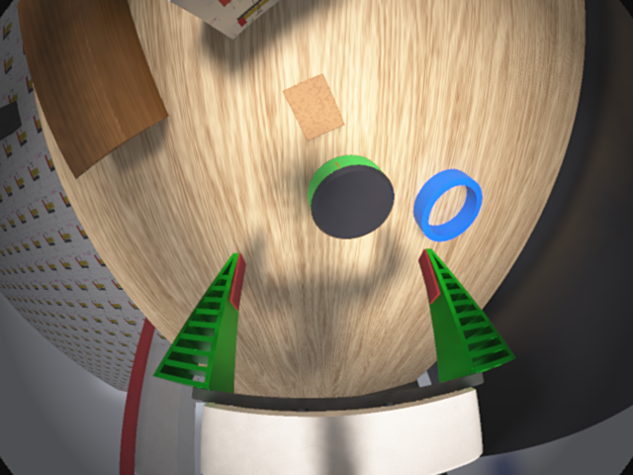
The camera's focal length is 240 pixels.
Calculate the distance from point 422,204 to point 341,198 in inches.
4.2 inches

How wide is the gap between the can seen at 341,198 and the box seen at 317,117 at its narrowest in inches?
1.1 inches

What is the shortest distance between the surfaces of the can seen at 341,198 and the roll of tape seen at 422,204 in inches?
1.9 inches

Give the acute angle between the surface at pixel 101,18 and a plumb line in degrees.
0 deg

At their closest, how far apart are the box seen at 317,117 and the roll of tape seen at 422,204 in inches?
4.9 inches

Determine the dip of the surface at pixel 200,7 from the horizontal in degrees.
90 deg

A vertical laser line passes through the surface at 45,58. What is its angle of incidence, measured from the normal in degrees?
0 deg

